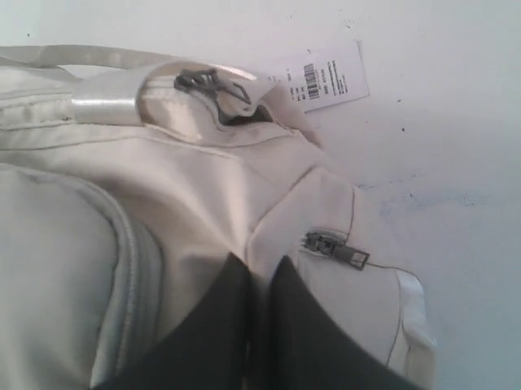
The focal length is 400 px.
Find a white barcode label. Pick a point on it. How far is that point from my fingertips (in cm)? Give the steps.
Where the fingertips would meet: at (257, 285), depth ≈ 12.0 cm
White barcode label: at (321, 77), depth ≈ 32.3 cm
Forward = object depth − fingertip depth = 32.3 − 12.0 = 20.3 cm
Right of the fingertips ≈ 5.1 cm
Down from the fingertips ≈ -11.3 cm
Straight-line distance = √(forward² + right² + down²) = √(20.3² + 5.1² + (-11.3)²) = 23.8 cm
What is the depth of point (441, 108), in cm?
29.0
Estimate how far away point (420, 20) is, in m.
0.304
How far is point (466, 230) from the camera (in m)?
0.275
